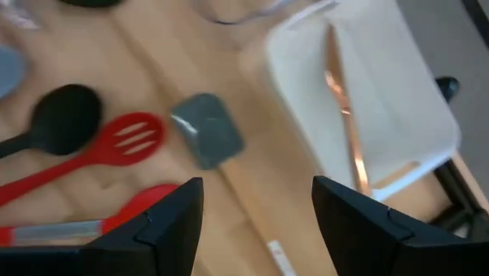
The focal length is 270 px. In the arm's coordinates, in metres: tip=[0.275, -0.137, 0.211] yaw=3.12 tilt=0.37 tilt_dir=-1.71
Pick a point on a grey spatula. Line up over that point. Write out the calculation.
Grey spatula: pixel (211, 130)
Spot straight below the gripper: (239, 160)
Error right in the picture ~ -0.034 m
Error up in the picture ~ 0.036 m
Picture right, in the arm's axes = (cos(yaw), sin(yaw)) = (cos(3.12), sin(3.12)) = (-1.000, 0.022)
Picture up, in the arm's axes = (-sin(yaw), cos(yaw)) = (-0.022, -1.000)
Move = error right * picture right + error up * picture up = -0.034 * (-1.000, 0.022) + 0.036 * (-0.022, -1.000) = (0.033, -0.037) m
Goal = tip + move = (0.275, -0.137) + (0.033, -0.037) = (0.308, -0.174) m
Distance to move = sqrt(0.033**2 + (-0.037)**2) = 0.050 m
Lined up to begin with (within 0.02 m)? 0.050 >= 0.02, so no
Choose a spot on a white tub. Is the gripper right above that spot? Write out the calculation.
White tub: pixel (387, 90)
Spot straight below the gripper: (239, 160)
Error right in the picture ~ 0.182 m
Error up in the picture ~ 0.088 m
Picture right, in the arm's axes = (cos(yaw), sin(yaw)) = (cos(3.12), sin(3.12)) = (-1.000, 0.022)
Picture up, in the arm's axes = (-sin(yaw), cos(yaw)) = (-0.022, -1.000)
Move = error right * picture right + error up * picture up = 0.182 * (-1.000, 0.022) + 0.088 * (-0.022, -1.000) = (-0.184, -0.084) m
Goal = tip + move = (0.275, -0.137) + (-0.184, -0.084) = (0.091, -0.221) m
Distance to move = sqrt((-0.184)**2 + (-0.084)**2) = 0.202 m
Lined up (within 0.02 m)? 0.202 >= 0.02, so no
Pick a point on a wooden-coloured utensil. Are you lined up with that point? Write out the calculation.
Wooden-coloured utensil: pixel (343, 90)
Spot straight below the gripper: (239, 160)
Error right in the picture ~ 0.116 m
Error up in the picture ~ 0.082 m
Picture right, in the arm's axes = (cos(yaw), sin(yaw)) = (cos(3.12), sin(3.12)) = (-1.000, 0.022)
Picture up, in the arm's axes = (-sin(yaw), cos(yaw)) = (-0.022, -1.000)
Move = error right * picture right + error up * picture up = 0.116 * (-1.000, 0.022) + 0.082 * (-0.022, -1.000) = (-0.118, -0.079) m
Goal = tip + move = (0.275, -0.137) + (-0.118, -0.079) = (0.157, -0.216) m
Distance to move = sqrt((-0.118)**2 + (-0.079)**2) = 0.142 m
Lined up (within 0.02 m)? 0.142 >= 0.02, so no
